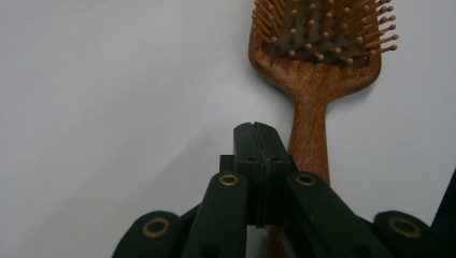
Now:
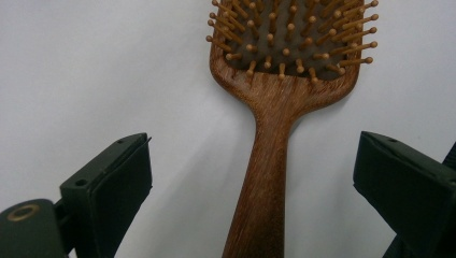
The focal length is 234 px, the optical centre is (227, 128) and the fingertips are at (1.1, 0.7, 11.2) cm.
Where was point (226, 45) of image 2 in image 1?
[266, 36]
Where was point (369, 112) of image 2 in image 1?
[391, 102]
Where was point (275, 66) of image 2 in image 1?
[310, 54]
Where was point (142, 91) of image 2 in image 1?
[181, 80]
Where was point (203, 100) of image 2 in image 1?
[239, 89]
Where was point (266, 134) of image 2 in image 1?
[306, 110]
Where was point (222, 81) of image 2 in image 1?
[261, 67]
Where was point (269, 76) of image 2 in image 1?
[304, 64]
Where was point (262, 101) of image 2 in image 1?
[300, 83]
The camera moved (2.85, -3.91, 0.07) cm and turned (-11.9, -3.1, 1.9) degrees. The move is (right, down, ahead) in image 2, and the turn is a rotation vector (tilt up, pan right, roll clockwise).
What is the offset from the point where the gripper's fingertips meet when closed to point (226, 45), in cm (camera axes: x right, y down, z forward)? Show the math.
Match in image 1: (266, 36)
Lens distortion: small
Corrected for the turn = (266, 36) rotated by (11.9, 3.1, -1.9) degrees = (280, -29)
Disparity in y = -29 - 45 = -74 px
Pixels from centre = -29 - 128 = -157 px
Depth = (focal length * move down - pixels from centre * move ahead) / disparity = (234 * (-3.91) - (-157) * 0.07) / (-74) = (-914.94 - (-10.99)) / (-74) = -903.95 / (-74) = 12.2 cm
Right of the camera = (x - centre x) * depth / focal length = (226 - 227) * 12.2 / 234 = -0.1 cm
Down from the camera = (y - centre y) * depth / focal length = (45 - 128) * 12.2 / 234 = -4.3 cm
Offset = (right, down, depth) - fingertips = (-0.1, -4.3, 12.2) - (1.1, 0.7, 11.2) = (-1.2, -5.0, 1.0) cm
Would the fingertips close on that exact spot? no
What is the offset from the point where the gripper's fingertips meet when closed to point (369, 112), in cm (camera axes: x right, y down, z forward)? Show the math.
Match in image 1: (391, 102)
Lens distortion: small
Corrected for the turn = (391, 102) rotated by (11.9, 3.1, -1.9) degrees = (418, 42)
Disparity in y = 42 - 112 = -70 px
Pixels from centre = 42 - 128 = -86 px
Depth = (focal length * move down - pixels from centre * move ahead) / disparity = (234 * (-3.91) - (-86) * 0.07) / (-70) = (-914.94 - (-6.02)) / (-70) = -908.92 / (-70) = 13.0 cm
Right of the camera = (x - centre x) * depth / focal length = (369 - 227) * 13.0 / 234 = 7.9 cm
Down from the camera = (y - centre y) * depth / focal length = (112 - 128) * 13.0 / 234 = -0.9 cm
Offset = (right, down, depth) - fingertips = (7.9, -0.9, 13.0) - (1.1, 0.7, 11.2) = (6.8, -1.6, 1.8) cm
Would the fingertips close on that exact spot? no
